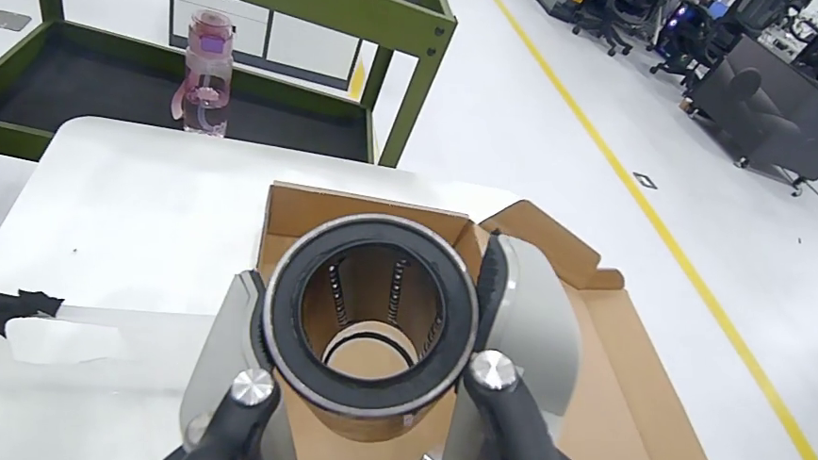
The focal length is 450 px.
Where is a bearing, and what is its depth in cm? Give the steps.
Position in the image: (372, 230)
Endpoints: (293, 390), (451, 246)
Size in pixels = sqrt((451 - 293)^2 + (390 - 246)^2) = 214 px
Real size: about 5.0 cm
Distance = focal length * real size / size in pixels = 450 * 5.0 / 214 = 10.5 cm
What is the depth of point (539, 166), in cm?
201.6
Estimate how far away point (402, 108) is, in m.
0.636
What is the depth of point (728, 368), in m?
1.525
